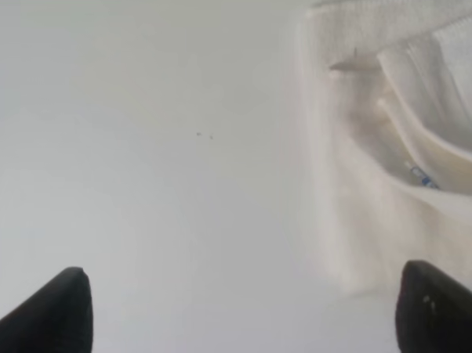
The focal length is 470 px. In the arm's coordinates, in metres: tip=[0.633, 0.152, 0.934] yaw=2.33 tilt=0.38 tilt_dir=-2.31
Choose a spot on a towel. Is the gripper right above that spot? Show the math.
Towel: pixel (393, 156)
Spot straight below the gripper: (237, 207)
Gap right in the image ≈ 0.094 m
Gap up in the image ≈ 0.032 m
Image right, in the arm's axes = (cos(yaw), sin(yaw)) = (cos(2.33), sin(2.33)) = (-0.688, 0.725)
Image up, in the arm's axes = (-sin(yaw), cos(yaw)) = (-0.725, -0.688)
Move = gap right · image right + gap up · image up = 0.094 · (-0.688, 0.725) + 0.032 · (-0.725, -0.688) = (-0.088, 0.046) m
Target = tip + move = (0.633, 0.152) + (-0.088, 0.046) = (0.545, 0.198) m
Length of the move = √((-0.088)² + 0.046²) = 0.099 m
Lined up (within 0.02 m)? 0.099 ≥ 0.02, so no
